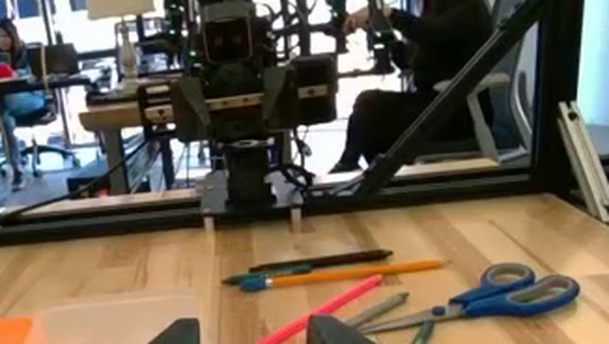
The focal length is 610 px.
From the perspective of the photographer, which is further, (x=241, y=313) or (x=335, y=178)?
(x=335, y=178)

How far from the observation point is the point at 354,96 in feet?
8.407

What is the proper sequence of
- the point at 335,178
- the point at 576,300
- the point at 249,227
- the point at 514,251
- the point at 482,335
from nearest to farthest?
the point at 482,335, the point at 576,300, the point at 514,251, the point at 249,227, the point at 335,178

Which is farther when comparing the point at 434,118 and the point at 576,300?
the point at 434,118

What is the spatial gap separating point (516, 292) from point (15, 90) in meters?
3.926

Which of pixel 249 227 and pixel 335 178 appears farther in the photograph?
pixel 335 178

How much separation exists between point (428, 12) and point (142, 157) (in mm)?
1085

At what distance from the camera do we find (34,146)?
3923mm

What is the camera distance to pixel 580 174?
725 millimetres

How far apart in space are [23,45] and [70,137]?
2.210ft

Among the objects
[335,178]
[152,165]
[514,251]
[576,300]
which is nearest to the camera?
[576,300]

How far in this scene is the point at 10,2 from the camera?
409.7 cm

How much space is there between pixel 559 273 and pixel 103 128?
164.7 centimetres

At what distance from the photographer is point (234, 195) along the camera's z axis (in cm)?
75.8

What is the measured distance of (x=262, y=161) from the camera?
2.460ft

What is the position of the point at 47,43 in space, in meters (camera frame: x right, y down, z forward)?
(-1.732, -0.874, 3.976)

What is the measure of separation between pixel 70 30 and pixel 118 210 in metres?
3.784

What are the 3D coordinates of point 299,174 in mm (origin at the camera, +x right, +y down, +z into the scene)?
(-8, 5, 791)

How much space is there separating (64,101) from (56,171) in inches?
19.33

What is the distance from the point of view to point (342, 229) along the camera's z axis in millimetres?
711

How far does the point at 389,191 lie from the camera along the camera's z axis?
784 millimetres

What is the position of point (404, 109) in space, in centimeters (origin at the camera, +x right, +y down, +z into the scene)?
(35.9, -22.6, 238.9)

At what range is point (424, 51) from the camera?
2.185 metres
